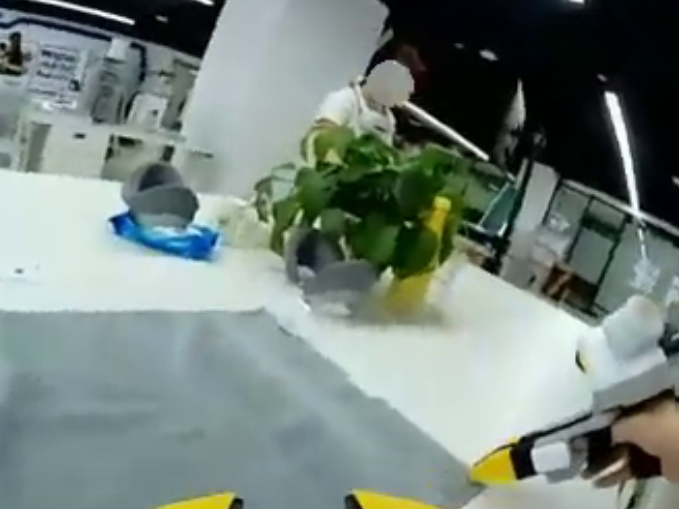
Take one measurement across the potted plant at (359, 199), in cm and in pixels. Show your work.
True size ≈ 34.2 cm
Endpoints: (280, 167), (455, 238)
Size in the image = √((455 − 280)² + (238 − 167)²) = 189 px
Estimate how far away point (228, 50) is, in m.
3.312
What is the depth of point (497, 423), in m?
0.468
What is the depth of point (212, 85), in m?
3.445
